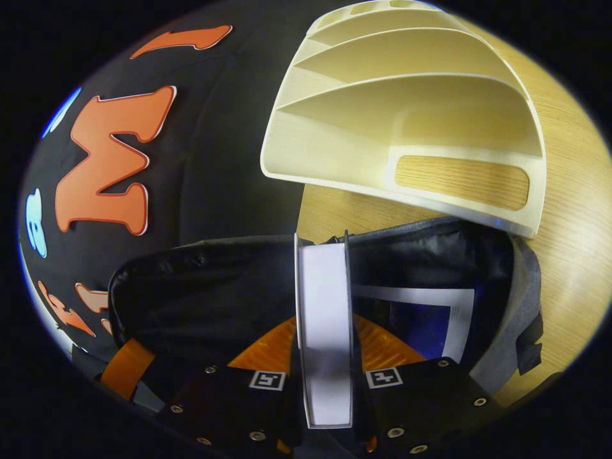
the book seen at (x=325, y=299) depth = 11.7 cm.
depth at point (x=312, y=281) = 12.5 cm.
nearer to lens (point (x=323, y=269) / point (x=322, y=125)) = Point (x=323, y=269).
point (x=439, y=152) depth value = 19.5 cm.
